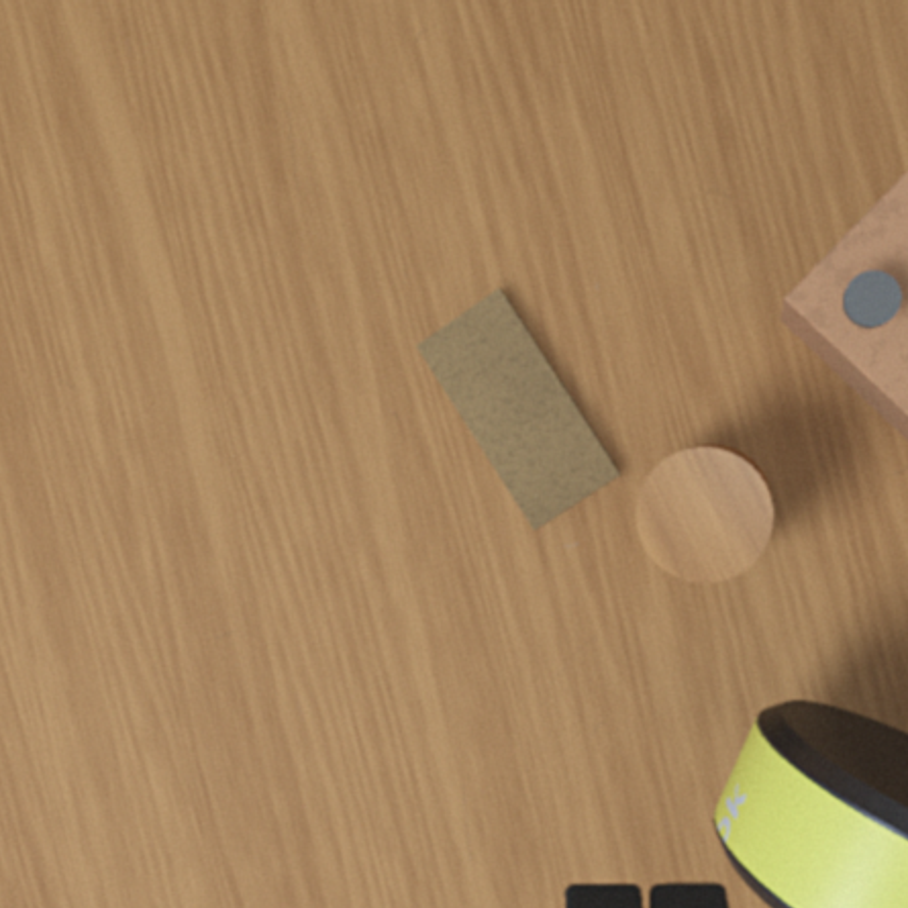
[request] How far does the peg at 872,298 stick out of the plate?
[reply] ~0.6 cm
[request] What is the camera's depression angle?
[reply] ~75 degrees
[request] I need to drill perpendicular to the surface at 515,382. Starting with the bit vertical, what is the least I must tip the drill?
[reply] ~0 degrees
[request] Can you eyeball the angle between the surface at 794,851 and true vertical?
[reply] ~49 degrees
